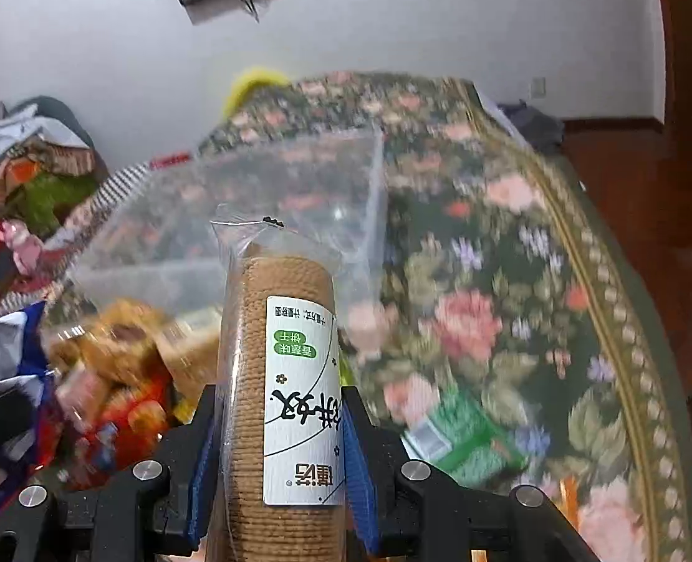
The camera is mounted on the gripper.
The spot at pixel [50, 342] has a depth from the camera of 9.4 inches.
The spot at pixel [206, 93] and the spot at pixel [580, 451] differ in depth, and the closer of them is the spot at pixel [580, 451].
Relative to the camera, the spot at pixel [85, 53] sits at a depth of 48.4 inches.
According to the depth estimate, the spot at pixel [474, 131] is 21.6 inches from the camera.
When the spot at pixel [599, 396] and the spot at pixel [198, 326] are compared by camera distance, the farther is the spot at pixel [198, 326].
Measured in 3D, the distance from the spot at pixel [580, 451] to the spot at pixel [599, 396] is 1.5 inches.
